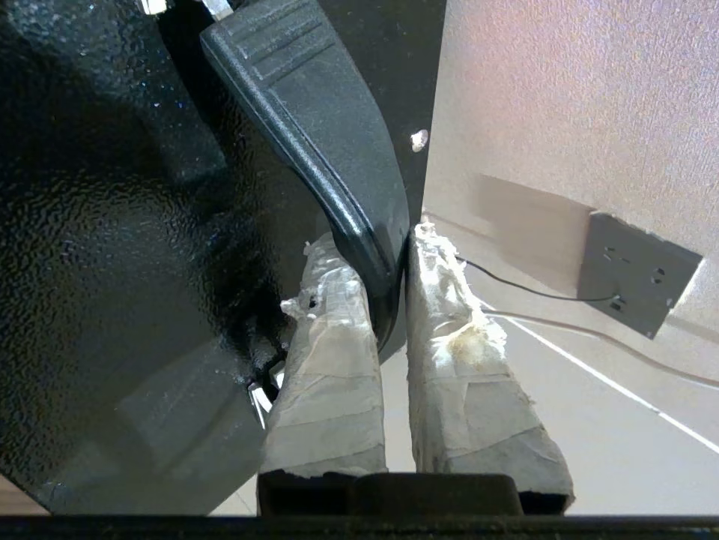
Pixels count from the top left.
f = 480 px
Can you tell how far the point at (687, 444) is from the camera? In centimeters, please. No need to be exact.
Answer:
66 centimeters
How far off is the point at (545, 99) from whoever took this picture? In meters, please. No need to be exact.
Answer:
0.35 meters
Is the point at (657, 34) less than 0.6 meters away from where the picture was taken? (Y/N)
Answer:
Y
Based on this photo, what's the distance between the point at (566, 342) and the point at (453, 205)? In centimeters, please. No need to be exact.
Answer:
29 centimeters
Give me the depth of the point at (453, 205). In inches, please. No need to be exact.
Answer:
23 inches
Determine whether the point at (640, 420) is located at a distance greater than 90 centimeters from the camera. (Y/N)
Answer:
N
